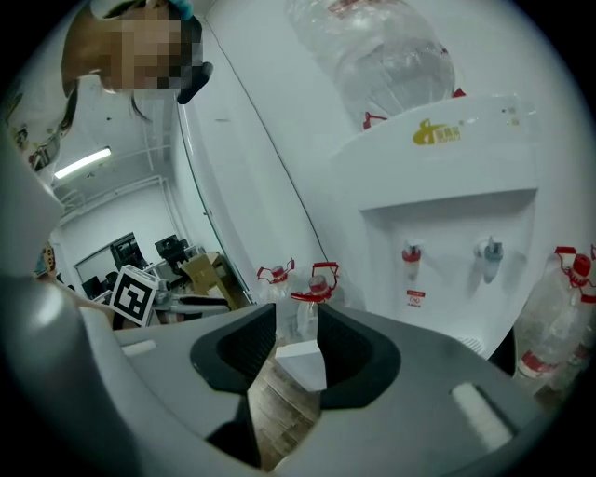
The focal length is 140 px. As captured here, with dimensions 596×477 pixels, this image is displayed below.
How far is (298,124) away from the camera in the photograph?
1.513 feet

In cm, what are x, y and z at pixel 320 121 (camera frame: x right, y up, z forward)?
(8.4, 39.9, 40.9)

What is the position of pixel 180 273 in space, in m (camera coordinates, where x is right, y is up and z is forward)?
(-2.617, -0.841, 2.597)

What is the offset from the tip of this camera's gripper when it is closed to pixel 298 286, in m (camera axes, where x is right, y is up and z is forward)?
(0.016, -0.185, 0.539)

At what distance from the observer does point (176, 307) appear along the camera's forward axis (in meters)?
0.161

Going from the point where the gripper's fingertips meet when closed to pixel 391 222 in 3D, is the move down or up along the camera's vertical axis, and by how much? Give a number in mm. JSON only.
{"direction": "up", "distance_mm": 74}

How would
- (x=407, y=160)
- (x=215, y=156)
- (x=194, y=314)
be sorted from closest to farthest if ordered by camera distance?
1. (x=407, y=160)
2. (x=194, y=314)
3. (x=215, y=156)

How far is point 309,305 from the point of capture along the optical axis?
458 millimetres

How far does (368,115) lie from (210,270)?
1457 mm

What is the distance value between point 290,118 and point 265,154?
0.689 feet

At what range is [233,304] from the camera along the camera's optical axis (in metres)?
1.280

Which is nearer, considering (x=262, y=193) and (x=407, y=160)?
(x=407, y=160)

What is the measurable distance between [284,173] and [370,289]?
22.04 inches

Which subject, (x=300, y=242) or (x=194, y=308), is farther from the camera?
(x=300, y=242)

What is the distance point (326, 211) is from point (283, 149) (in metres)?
0.327

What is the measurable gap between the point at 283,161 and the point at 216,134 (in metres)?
0.464

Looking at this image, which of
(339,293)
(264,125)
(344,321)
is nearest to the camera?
(344,321)

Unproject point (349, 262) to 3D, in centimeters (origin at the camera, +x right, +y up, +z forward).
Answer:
(22.3, -11.1, 57.0)

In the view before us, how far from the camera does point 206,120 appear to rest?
23.06 inches

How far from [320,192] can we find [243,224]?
0.439 metres

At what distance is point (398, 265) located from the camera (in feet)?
0.710

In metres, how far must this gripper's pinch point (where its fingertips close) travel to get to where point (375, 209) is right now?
0.177

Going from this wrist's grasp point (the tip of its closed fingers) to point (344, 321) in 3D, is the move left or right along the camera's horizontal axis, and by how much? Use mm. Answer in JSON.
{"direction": "right", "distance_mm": 32}

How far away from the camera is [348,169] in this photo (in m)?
0.189

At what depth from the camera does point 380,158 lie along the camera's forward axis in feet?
0.492

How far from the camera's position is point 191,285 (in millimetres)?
2500
